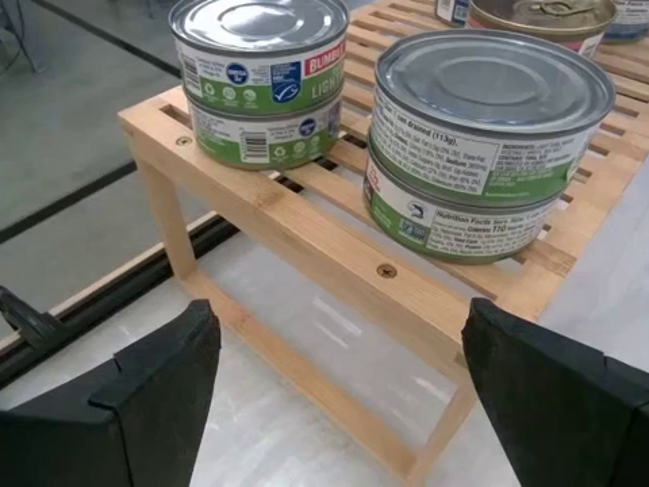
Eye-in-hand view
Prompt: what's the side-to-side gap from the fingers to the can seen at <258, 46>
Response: Left: 2.8 cm.

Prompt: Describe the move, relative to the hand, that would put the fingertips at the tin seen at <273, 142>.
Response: Left: 2.4 cm, then up: 3.1 cm, then forward: 12.3 cm.

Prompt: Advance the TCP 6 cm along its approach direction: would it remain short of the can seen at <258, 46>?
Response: Yep.

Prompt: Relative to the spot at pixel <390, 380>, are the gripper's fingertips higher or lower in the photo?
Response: Higher.

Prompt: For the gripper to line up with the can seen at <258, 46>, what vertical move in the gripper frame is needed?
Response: Up: 7.3 cm.

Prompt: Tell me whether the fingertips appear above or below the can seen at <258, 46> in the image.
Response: Below.

